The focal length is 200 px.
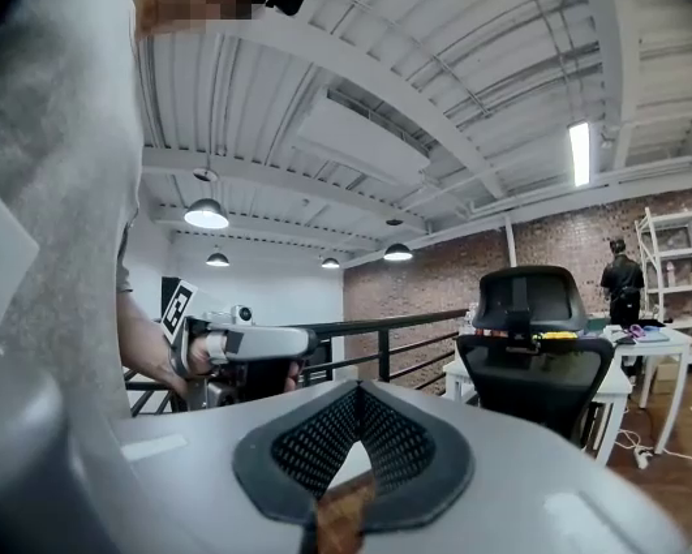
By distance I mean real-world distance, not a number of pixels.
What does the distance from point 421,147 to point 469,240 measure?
237.6cm

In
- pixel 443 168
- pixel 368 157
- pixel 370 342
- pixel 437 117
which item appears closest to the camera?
pixel 437 117

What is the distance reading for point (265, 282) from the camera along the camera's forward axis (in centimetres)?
590.6

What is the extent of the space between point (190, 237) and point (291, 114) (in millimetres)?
4941

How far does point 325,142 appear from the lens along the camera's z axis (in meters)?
1.845

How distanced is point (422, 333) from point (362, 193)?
3.410 meters

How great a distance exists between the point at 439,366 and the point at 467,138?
14.020ft

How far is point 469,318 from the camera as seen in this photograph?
4.830ft

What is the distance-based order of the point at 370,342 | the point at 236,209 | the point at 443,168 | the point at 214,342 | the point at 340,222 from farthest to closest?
the point at 370,342
the point at 340,222
the point at 236,209
the point at 443,168
the point at 214,342

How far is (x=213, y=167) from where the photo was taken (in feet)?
7.193

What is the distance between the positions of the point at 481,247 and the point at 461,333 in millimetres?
2641

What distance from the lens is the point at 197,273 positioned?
491.9 cm

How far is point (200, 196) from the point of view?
3157 millimetres

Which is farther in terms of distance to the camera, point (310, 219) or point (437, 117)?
point (310, 219)

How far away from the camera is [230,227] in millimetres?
4018

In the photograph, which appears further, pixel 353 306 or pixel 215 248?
pixel 353 306

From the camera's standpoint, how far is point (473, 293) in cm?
338.8

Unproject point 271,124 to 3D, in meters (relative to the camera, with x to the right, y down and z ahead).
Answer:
(-0.849, -1.702, 1.863)

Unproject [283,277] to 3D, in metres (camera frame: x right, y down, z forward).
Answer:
(-2.002, -0.010, 6.216)

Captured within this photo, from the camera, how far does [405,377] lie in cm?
464.3

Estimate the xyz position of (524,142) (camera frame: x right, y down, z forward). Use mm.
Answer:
(2221, -1768, 1675)

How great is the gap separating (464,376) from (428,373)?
4.049 meters

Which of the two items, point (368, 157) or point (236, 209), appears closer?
point (368, 157)
